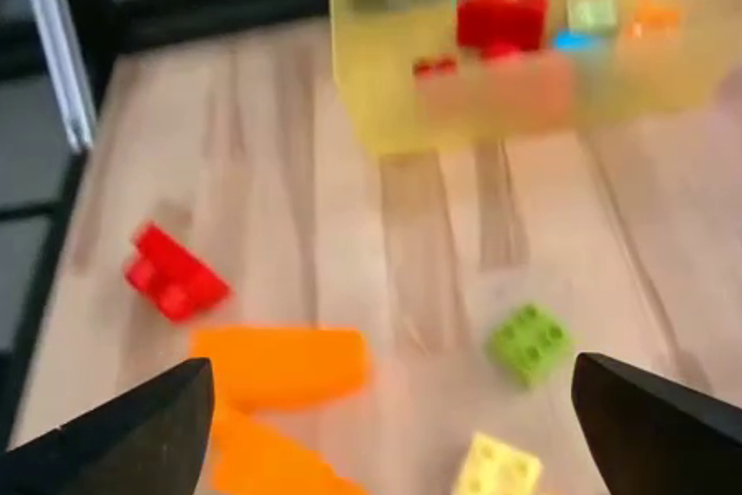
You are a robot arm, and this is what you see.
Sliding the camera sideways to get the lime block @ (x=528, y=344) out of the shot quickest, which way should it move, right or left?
left
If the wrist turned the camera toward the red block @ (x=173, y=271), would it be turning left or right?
left
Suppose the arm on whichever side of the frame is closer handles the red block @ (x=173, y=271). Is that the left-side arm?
yes
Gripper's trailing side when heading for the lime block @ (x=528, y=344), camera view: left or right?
left
